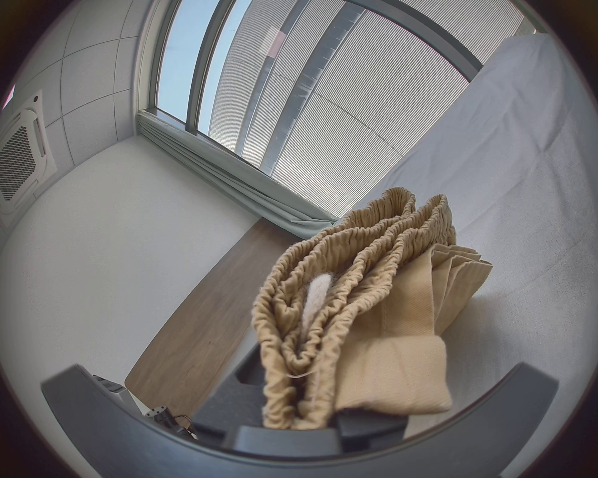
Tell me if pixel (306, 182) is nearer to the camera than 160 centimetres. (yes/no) yes
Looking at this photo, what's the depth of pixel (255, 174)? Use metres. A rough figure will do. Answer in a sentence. The distance from the camera to pixel (255, 174) is 1.09 metres.
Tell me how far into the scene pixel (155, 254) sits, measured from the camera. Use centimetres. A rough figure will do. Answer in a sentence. From where the picture was taken, pixel (155, 254) is about 83 centimetres away.
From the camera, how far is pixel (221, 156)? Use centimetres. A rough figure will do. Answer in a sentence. Pixel (221, 156) lies at roughly 108 centimetres from the camera.
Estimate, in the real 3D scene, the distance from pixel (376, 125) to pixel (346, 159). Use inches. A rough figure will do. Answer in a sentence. The straight-line distance between pixel (376, 125) and pixel (346, 159) is 11 inches.
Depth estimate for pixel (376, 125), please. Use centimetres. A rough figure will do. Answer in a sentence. The distance from the camera to pixel (376, 125) is 73 centimetres.
